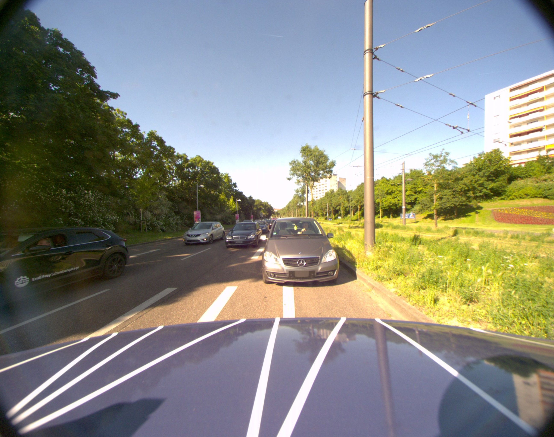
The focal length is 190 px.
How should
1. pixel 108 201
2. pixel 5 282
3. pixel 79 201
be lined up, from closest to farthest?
pixel 5 282
pixel 79 201
pixel 108 201

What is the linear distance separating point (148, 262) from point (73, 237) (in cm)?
376

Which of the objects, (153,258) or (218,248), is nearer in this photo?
(153,258)

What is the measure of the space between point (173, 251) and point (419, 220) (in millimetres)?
46198

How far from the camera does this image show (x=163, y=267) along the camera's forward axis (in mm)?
7197

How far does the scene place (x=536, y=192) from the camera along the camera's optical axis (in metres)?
32.1

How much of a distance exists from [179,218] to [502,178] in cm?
5410

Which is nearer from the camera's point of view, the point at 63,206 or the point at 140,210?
the point at 63,206

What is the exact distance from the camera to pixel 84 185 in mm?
16044

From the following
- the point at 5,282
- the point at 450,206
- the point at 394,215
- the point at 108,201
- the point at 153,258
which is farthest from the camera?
the point at 394,215

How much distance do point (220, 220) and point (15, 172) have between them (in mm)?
33783

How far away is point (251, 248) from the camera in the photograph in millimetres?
11088

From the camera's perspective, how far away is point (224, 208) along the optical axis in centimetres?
4067

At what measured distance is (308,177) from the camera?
57.8ft

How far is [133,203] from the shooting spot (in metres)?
20.7

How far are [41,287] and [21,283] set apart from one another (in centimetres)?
42

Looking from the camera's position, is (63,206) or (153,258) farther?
(63,206)

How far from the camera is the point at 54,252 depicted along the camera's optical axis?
14.4ft

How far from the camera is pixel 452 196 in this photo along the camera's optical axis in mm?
32167

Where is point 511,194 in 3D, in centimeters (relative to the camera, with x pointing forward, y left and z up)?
(3408, -4090, 456)

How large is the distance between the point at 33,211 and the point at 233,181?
1796 inches

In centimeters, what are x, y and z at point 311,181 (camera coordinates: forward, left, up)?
(1908, -330, 380)

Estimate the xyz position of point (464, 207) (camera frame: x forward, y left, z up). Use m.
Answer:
(37.62, -36.13, 2.54)
